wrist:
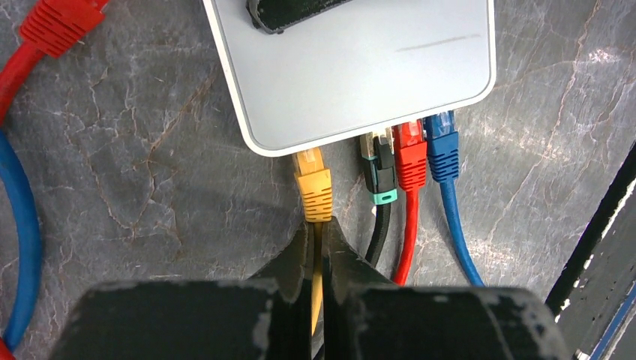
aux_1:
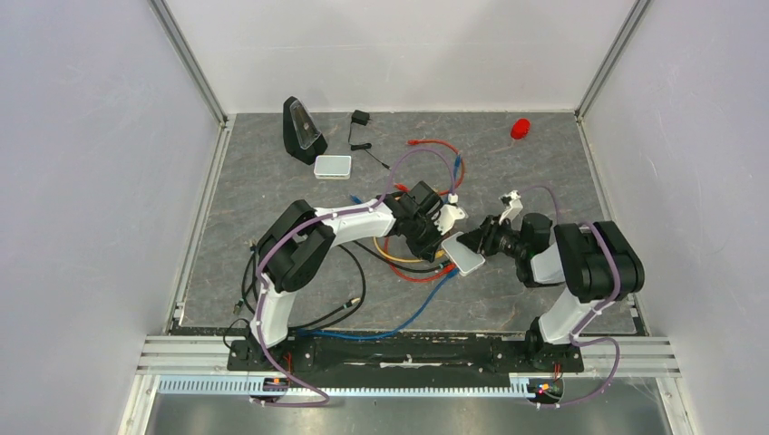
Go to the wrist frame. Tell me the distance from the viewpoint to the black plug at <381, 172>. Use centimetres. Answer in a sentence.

The distance from the camera to the black plug at <381, 172> comes out to 14 centimetres.

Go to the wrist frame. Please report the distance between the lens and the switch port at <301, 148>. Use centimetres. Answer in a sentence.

The depth of the switch port at <301, 148> is 12 centimetres.

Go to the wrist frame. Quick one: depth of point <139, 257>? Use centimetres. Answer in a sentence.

Looking through the camera, point <139, 257> is about 14 centimetres away.

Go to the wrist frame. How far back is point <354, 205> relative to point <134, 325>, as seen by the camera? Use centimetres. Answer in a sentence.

Behind point <134, 325>, at a greater camera distance, sits point <354, 205>, by 13 centimetres.

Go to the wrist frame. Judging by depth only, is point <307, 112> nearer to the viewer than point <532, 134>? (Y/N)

Y

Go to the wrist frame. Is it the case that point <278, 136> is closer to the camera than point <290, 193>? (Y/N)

Y

